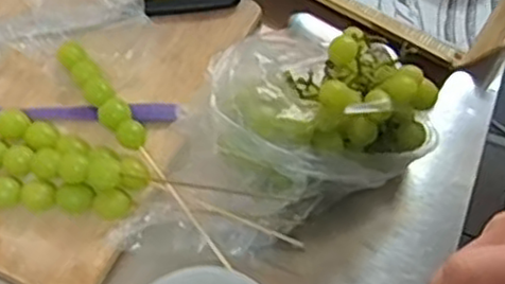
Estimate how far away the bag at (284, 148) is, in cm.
60.1
